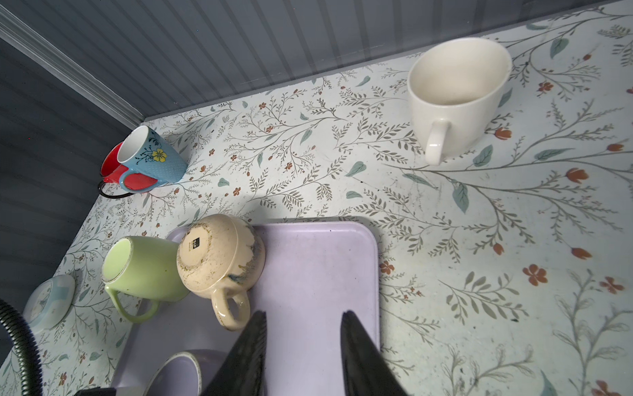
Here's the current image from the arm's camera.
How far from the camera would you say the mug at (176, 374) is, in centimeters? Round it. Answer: Looks like 22 cm.
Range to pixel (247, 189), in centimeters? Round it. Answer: I'd estimate 40 cm.
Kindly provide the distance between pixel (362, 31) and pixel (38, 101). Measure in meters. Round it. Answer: That's roughly 0.81 m.
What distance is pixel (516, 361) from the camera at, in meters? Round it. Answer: Roughly 0.20 m from the viewpoint.
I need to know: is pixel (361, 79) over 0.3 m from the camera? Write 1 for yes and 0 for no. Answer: 1
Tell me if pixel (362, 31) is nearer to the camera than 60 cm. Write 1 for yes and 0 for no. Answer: 1
